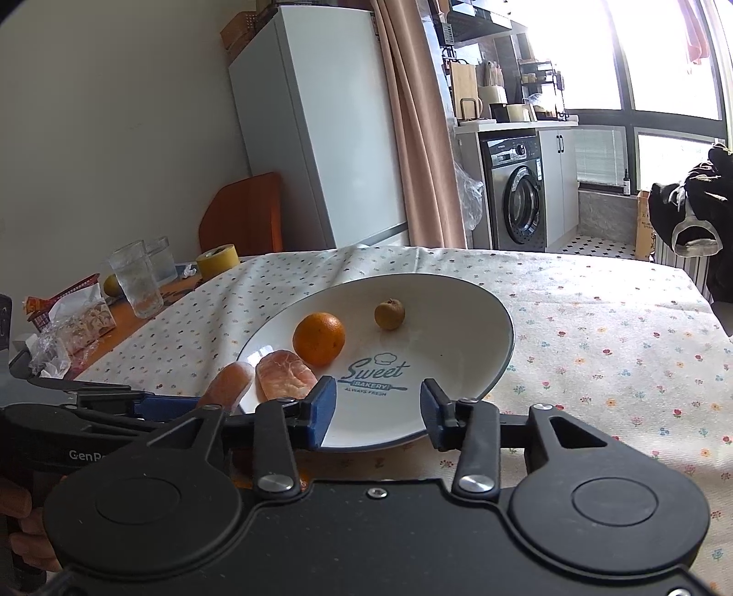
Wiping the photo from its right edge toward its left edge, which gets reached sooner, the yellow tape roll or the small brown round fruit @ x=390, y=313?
the small brown round fruit

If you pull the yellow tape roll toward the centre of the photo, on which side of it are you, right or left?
right

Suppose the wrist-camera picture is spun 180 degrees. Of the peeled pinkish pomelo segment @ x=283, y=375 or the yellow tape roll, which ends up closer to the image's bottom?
the yellow tape roll

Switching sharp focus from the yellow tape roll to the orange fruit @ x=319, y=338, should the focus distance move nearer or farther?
nearer

